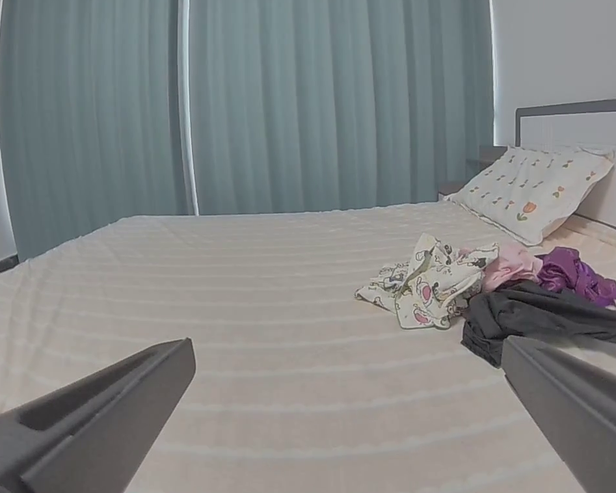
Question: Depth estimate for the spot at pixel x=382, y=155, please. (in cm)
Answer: About 181.4 centimetres

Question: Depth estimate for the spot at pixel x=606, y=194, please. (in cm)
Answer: About 87.1 centimetres

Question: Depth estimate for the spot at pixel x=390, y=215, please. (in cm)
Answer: About 142.6 centimetres

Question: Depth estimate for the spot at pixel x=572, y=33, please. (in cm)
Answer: About 88.0 centimetres

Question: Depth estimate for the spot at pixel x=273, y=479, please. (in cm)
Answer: About 36.0 centimetres

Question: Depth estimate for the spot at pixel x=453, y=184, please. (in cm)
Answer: About 183.1 centimetres

